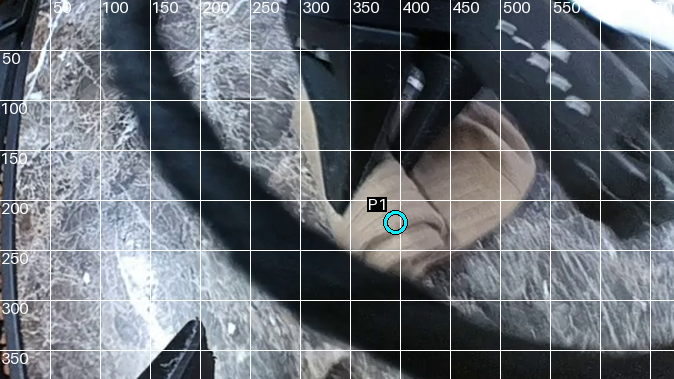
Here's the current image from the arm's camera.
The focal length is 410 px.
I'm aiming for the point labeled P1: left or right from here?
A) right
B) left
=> A
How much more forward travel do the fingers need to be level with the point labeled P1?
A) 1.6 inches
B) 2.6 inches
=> A
